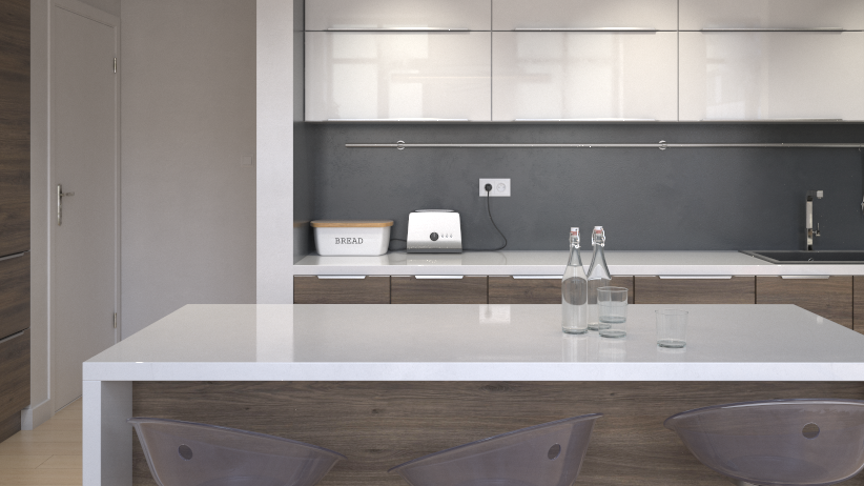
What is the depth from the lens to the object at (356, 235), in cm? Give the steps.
Opposite edges: (314, 237), (389, 237)
Physical span across the line of sight: about 34.6 cm
Span in pixels = 389 - 314 = 75 px
Focal length: about 930 px
Distance from the camera = focal length * physical span / span in pixels = 930 * 34.6 / 75 = 429.0 cm
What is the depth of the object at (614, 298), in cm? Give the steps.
Opposite edges: (562, 312), (686, 312)
Physical span across the line of sight: about 30.4 cm
Span in pixels = 686 - 562 = 124 px
Distance from the camera = focal length * physical span / span in pixels = 930 * 30.4 / 124 = 228.0 cm
